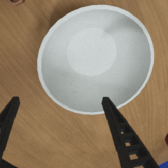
From the viewpoint, pixel (150, 141) is farther than pixel (28, 37) by approximately 15 centimetres.
The bowl located at (95, 59) sits 14 centimetres from the camera.
Pixel (148, 114) is at a depth of 21 centimetres.
